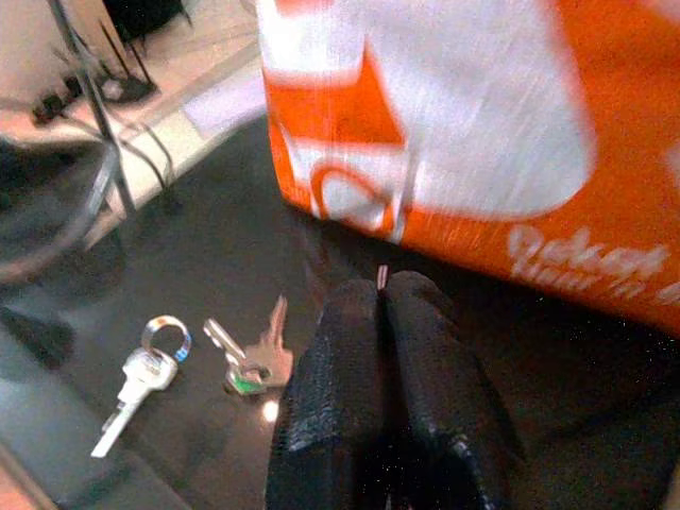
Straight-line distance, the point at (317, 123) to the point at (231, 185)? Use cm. 10.7 cm
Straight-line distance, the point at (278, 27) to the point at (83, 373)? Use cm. 19.2 cm
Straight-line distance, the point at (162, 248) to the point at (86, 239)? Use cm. 5.5 cm
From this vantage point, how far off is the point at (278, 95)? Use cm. 21.2 cm
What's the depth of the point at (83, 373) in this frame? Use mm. 215 mm
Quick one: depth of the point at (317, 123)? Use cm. 20.5 cm
